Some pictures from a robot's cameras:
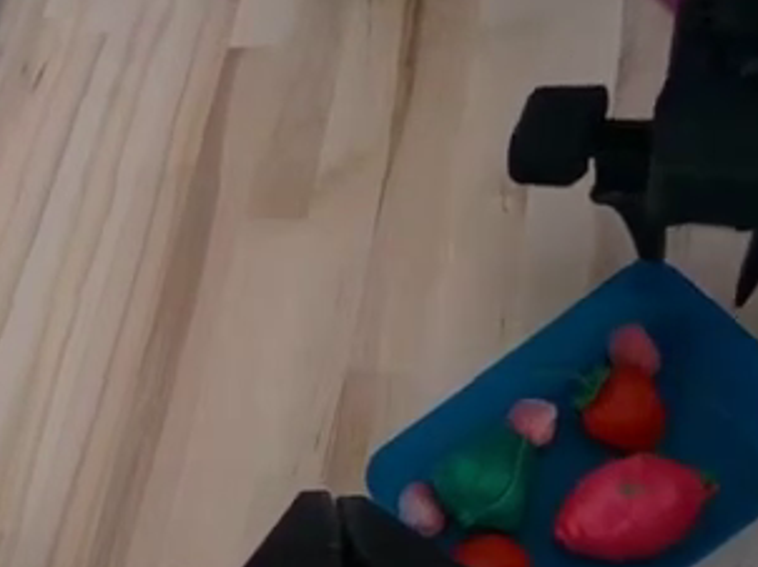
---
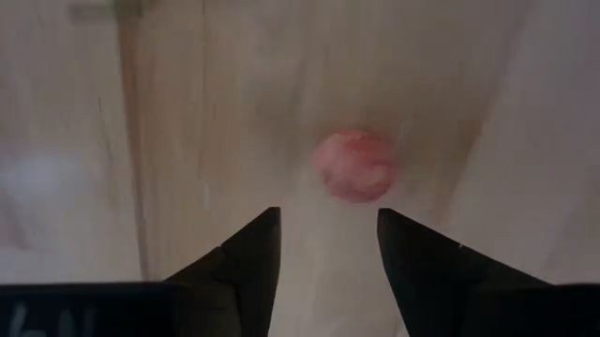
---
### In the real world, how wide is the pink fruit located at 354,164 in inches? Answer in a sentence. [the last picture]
A gripper closing on the pink fruit located at 354,164 needs an opening of about 1.2 inches.

